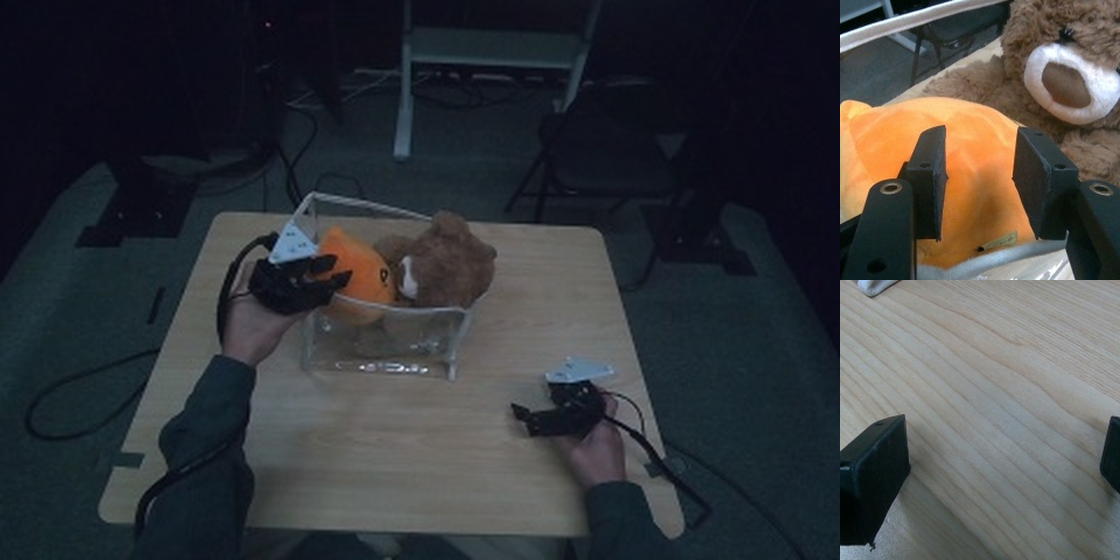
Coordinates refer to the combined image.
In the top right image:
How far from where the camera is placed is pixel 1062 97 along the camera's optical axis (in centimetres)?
15.8

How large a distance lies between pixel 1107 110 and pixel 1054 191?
0.104 m

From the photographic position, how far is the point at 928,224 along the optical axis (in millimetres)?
76

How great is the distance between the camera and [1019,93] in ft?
0.677

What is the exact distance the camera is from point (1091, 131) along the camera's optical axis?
19.2 cm

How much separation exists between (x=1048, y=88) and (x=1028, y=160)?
0.082 meters

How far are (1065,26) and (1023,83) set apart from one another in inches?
1.99

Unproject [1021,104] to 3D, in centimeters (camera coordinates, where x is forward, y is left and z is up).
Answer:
(20.8, -3.3, 2.9)

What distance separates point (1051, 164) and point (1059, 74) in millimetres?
93

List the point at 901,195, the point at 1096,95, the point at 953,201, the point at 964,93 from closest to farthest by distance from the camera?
the point at 901,195, the point at 953,201, the point at 1096,95, the point at 964,93

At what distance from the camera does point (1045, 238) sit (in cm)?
8.3

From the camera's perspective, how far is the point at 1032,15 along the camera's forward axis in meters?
0.166

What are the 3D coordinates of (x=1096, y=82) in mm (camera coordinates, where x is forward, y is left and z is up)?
(150, -66, 33)

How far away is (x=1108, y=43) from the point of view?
146 millimetres

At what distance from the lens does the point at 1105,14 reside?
14.4 centimetres

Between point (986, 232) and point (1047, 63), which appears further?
point (1047, 63)

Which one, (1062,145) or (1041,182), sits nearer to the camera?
(1041,182)
